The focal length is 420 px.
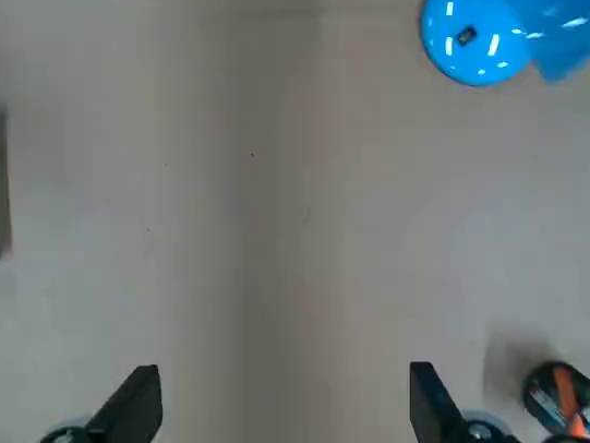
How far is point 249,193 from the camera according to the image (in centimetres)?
50.6

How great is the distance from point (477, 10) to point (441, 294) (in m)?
0.33

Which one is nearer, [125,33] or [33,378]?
[125,33]

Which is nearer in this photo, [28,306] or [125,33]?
[125,33]

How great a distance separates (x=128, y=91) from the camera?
498mm

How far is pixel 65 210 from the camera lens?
0.51 metres

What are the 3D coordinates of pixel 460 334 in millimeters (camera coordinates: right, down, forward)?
(206, 140, 516)

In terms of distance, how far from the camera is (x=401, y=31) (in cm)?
48.1

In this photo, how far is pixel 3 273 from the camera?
525mm

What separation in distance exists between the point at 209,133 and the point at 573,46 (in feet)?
1.25

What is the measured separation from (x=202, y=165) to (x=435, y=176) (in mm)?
278

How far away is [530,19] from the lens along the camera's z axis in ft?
0.65

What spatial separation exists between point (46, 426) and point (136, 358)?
14.7cm

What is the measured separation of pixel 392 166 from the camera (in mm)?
497

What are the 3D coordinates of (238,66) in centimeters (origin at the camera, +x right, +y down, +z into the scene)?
(-6.5, -18.1, 49.1)

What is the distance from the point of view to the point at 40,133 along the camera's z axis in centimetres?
50.6

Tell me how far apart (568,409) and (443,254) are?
0.702 ft

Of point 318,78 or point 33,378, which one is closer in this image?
point 318,78

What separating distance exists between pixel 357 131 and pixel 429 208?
0.415 feet

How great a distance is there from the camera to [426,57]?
0.48m

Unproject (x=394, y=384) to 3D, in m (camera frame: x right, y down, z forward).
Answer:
(0.125, 0.205, 0.525)
